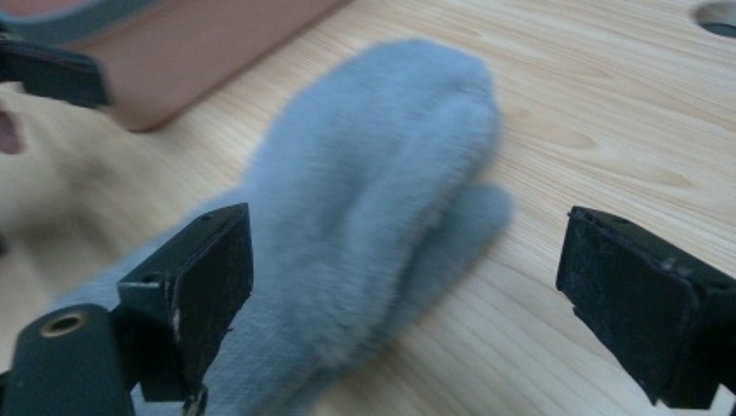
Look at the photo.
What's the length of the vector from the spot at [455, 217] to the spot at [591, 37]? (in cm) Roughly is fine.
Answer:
21 cm
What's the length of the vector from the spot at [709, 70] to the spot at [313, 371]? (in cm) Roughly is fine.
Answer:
30 cm
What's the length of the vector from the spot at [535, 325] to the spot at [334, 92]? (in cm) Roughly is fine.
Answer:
14 cm
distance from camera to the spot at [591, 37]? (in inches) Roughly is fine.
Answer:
11 in
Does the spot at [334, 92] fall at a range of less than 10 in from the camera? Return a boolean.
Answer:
true
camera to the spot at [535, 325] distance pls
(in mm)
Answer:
167 mm
